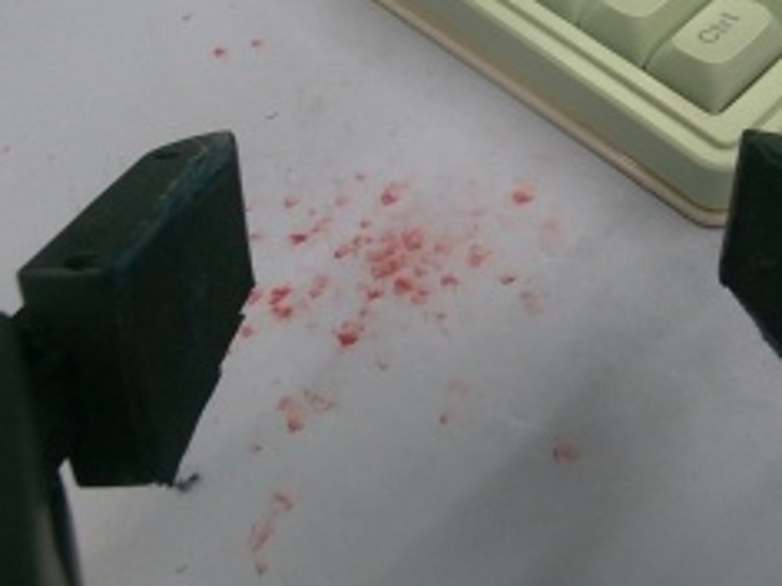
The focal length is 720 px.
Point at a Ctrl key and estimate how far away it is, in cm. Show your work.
Position in the image: (727, 48)
Opposite edges: (681, 90), (763, 8)
Size in pixels = √((763 - 681)² + (90 - 8)²) = 116 px
Physical size ≈ 2.2 cm
Distance from the camera = focal length × physical size / size in pixels = 720 × 2.2 / 116 = 13.7 cm
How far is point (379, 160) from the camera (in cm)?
18.2
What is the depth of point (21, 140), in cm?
21.8
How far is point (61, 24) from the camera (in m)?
0.243
